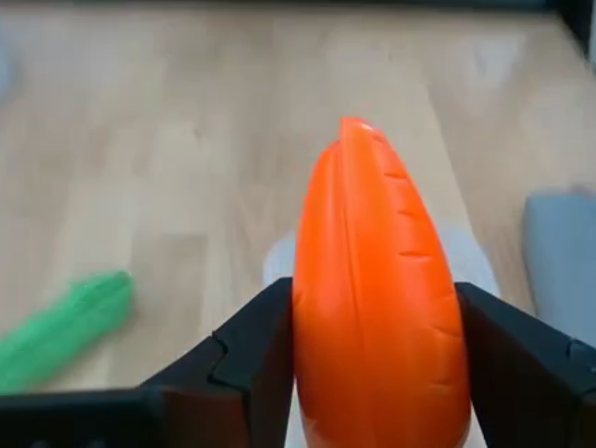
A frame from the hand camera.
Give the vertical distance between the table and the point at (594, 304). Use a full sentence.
Measured up from the table, the point at (594, 304) is at 18 millimeters.
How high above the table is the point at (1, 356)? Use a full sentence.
Measured up from the table, the point at (1, 356) is at 31 millimeters.
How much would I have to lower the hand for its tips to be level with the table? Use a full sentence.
The tool tip's height over the table is 161 millimeters.
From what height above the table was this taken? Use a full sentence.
The lens's height over the table is 261 millimeters.
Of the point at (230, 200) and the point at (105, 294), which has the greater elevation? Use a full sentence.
The one that's higher is the point at (105, 294).
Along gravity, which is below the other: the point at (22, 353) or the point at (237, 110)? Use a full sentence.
The one that's lower is the point at (237, 110).
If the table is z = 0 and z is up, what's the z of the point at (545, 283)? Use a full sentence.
Measured up from the table, the point at (545, 283) is at 17 millimeters.
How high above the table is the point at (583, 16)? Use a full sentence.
The point at (583, 16) is 19 millimeters above the table.
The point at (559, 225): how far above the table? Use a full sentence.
Measured up from the table, the point at (559, 225) is at 24 millimeters.
